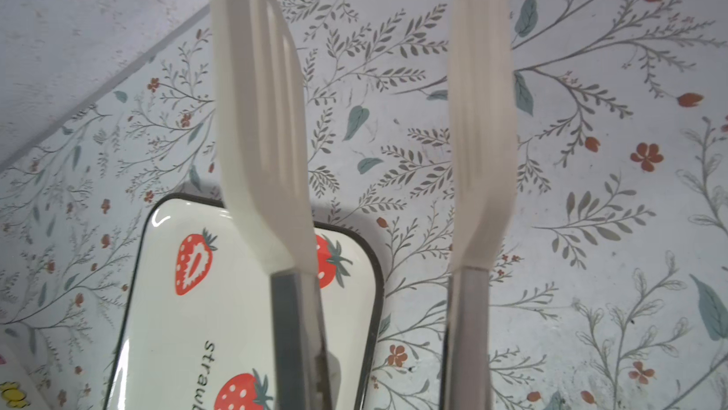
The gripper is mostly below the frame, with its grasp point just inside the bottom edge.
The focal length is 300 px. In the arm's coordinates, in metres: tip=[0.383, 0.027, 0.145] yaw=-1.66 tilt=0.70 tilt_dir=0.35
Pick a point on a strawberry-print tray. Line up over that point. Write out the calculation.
Strawberry-print tray: at (189, 409)
Spot straight below the gripper: (383, 402)
Error right in the picture ≈ -0.239 m
Error up in the picture ≈ -0.074 m
Picture right, in the arm's axes = (cos(yaw), sin(yaw)) = (cos(-1.66), sin(-1.66)) = (-0.089, -0.996)
Picture up, in the arm's axes = (-sin(yaw), cos(yaw)) = (0.996, -0.089)
Move = error right * picture right + error up * picture up = -0.239 * (-0.089, -0.996) + (-0.074) * (0.996, -0.089) = (-0.052, 0.245) m
Target = tip + move = (0.383, 0.027) + (-0.052, 0.245) = (0.331, 0.272) m
Length of the move = sqrt((-0.052)^2 + 0.245^2) = 0.250 m
Lined up already (within 0.02 m)? 0.250 >= 0.02, so no
